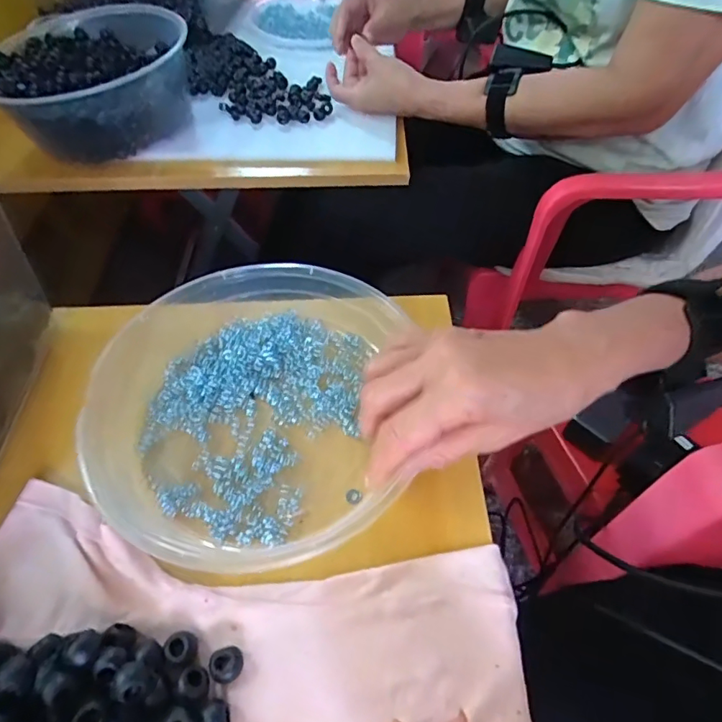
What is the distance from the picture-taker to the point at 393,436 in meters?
0.255

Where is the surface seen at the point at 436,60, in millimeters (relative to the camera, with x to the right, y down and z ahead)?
(115, -453, 751)

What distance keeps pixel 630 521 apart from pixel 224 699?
36.9 cm

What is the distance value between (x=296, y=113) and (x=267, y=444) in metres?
0.485

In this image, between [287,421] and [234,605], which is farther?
[287,421]

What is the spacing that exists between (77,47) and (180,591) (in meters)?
0.680

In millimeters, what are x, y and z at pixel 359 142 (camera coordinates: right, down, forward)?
(-1, -260, 593)

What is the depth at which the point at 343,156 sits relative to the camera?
0.593 metres

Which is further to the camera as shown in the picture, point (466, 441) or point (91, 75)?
point (91, 75)

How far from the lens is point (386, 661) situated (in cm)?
24.0

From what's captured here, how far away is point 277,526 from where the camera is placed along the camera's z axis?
10.83 inches

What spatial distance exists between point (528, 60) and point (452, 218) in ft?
0.624

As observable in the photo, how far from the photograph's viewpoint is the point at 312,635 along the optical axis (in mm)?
245

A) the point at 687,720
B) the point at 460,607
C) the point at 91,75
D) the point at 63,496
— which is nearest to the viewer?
the point at 460,607

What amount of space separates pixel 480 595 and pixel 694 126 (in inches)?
22.01

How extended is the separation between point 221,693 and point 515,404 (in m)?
0.198

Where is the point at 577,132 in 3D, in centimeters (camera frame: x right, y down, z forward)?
(23.9, -25.2, 54.7)

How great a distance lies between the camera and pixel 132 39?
629 mm

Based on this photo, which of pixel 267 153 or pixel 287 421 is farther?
pixel 267 153

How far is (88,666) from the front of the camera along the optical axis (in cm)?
22.5

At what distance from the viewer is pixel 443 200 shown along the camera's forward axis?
24.58 inches

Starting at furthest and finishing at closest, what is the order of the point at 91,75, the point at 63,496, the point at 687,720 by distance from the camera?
1. the point at 91,75
2. the point at 687,720
3. the point at 63,496

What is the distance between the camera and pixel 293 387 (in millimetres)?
329
